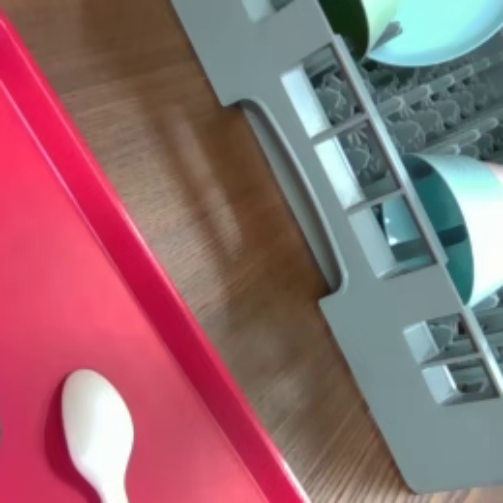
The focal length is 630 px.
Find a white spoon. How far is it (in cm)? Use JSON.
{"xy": [95, 409], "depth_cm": 29.0}
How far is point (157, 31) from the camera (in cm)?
42.3
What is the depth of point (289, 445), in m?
0.385
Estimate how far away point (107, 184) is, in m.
0.330
